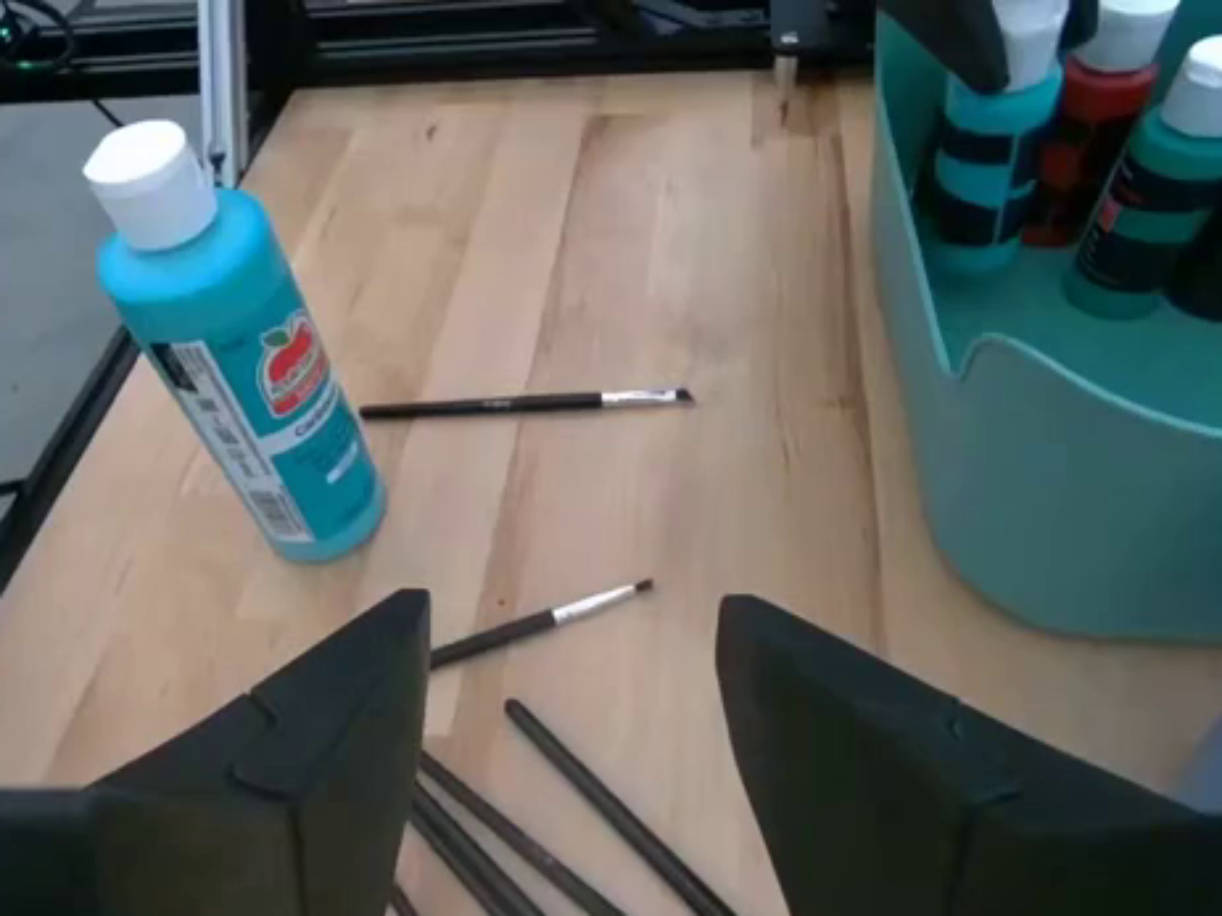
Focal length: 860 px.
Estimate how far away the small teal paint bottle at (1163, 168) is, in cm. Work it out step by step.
Actual span ≈ 3.4 cm
Opposite edges: (1127, 147), (1216, 200)
Apparent span = √((1216 − 1127)² + (200 − 147)²) = 104 px
Distance from the camera = focal length × actual span / apparent span = 860 × 3.4 / 104 = 28.1 cm
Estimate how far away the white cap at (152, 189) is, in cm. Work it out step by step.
Actual span ≈ 3.1 cm
Opposite edges: (121, 129), (180, 241)
Apparent span = √((180 − 121)² + (241 − 129)²) = 127 px
Distance from the camera = focal length × actual span / apparent span = 860 × 3.1 / 127 = 21.0 cm
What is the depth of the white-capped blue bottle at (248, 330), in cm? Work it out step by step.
Actual span ≈ 4.6 cm
Opposite edges: (162, 379), (302, 300)
Apparent span = √((302 − 162)² + (379 − 300)²) = 161 px
Distance from the camera = focal length × actual span / apparent span = 860 × 4.6 / 161 = 24.6 cm
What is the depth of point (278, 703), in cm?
7.1
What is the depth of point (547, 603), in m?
0.305
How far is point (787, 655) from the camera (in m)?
0.086
